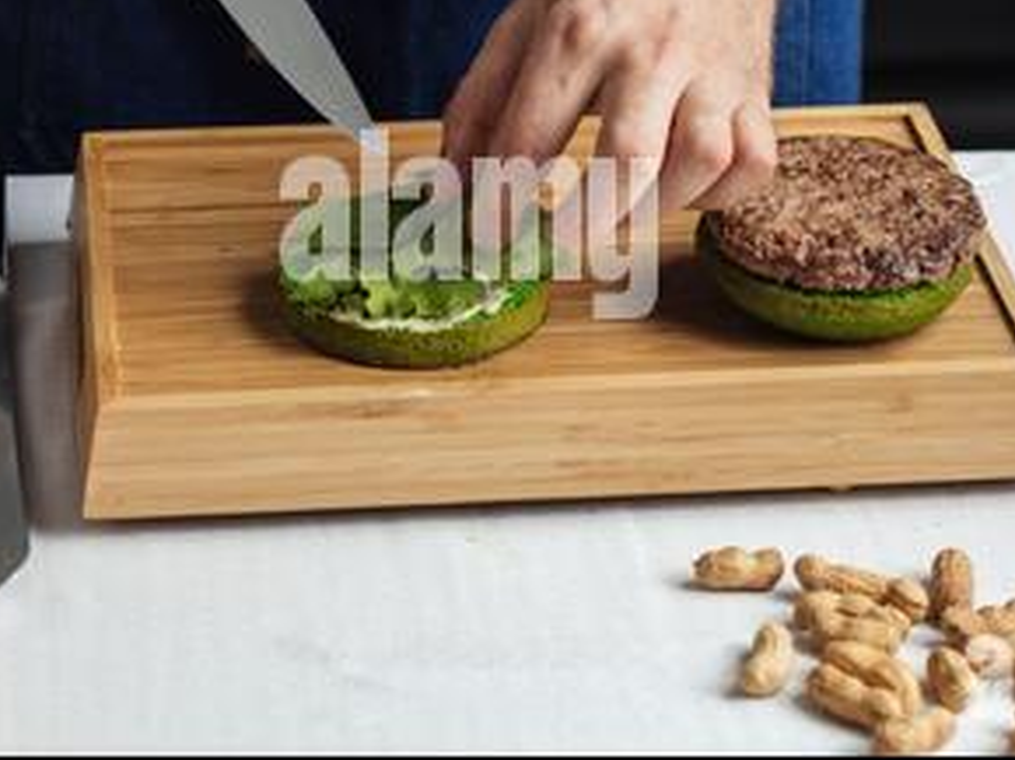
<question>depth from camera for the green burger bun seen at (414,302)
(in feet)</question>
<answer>6.6 feet</answer>
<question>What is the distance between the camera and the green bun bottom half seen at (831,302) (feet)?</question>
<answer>6.7 feet</answer>
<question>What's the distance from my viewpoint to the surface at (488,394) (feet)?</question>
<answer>6.6 feet</answer>
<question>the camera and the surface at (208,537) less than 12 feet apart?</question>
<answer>yes</answer>
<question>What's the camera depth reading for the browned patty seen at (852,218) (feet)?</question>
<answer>6.8 feet</answer>
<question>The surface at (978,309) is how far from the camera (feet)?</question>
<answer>6.9 feet</answer>
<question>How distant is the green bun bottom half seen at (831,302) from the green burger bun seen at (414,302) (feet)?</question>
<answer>0.6 feet</answer>
